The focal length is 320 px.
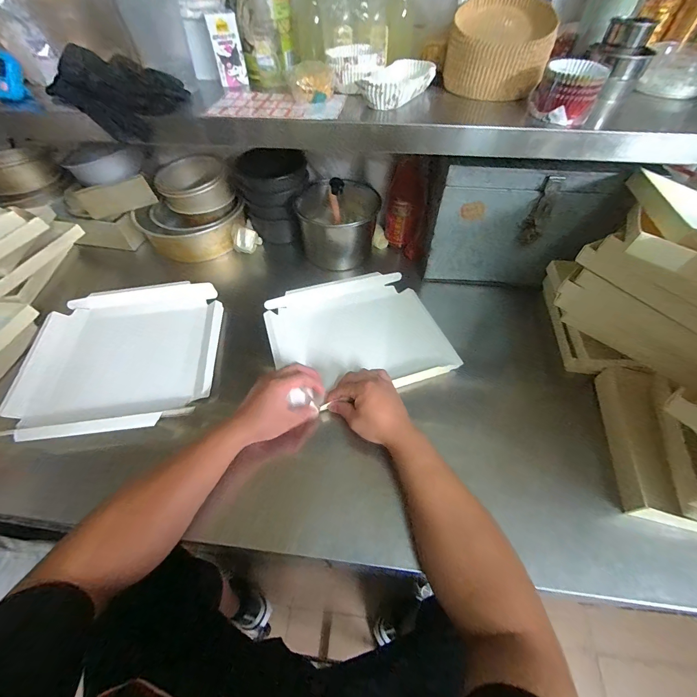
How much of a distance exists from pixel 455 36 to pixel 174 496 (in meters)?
0.761

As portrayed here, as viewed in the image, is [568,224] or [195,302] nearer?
[568,224]

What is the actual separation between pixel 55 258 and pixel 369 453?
0.797 m

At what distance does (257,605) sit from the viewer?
0.921 meters

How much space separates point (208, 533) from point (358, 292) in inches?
19.40

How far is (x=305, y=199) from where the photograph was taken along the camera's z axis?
0.740 metres

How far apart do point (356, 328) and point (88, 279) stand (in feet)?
2.407

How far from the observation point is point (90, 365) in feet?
1.935

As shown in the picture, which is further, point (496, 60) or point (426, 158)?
point (426, 158)

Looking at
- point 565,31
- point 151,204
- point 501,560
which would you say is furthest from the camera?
point 151,204

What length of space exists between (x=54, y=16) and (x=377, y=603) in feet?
4.939

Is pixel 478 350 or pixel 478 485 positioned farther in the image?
pixel 478 350

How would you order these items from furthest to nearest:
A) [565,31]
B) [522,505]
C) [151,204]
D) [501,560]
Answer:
[151,204], [565,31], [522,505], [501,560]

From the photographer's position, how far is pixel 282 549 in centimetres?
41.9

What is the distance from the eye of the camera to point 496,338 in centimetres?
70.5

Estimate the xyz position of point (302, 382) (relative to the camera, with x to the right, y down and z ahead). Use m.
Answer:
(-0.070, 0.051, 0.480)

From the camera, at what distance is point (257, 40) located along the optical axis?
518 millimetres

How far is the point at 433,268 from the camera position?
2.269 feet

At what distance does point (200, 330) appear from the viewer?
62.4 cm

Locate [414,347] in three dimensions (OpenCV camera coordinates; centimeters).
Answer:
(12.5, -0.3, 59.8)

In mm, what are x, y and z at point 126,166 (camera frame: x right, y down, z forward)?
(-496, -406, 705)

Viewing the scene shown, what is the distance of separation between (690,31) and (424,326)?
0.626 m

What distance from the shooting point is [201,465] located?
1.381ft
